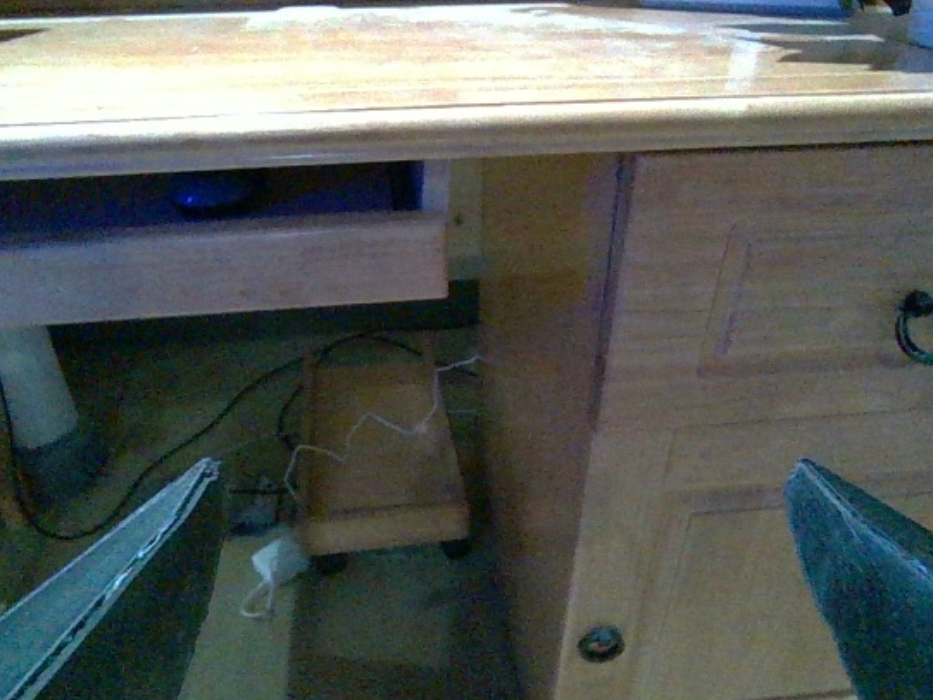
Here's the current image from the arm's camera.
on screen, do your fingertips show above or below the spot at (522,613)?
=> above
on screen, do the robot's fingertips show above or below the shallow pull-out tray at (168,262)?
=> below
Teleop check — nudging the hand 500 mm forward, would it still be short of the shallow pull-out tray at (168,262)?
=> no
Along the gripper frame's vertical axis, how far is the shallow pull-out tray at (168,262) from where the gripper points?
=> 81 mm down
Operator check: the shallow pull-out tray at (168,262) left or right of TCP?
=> left
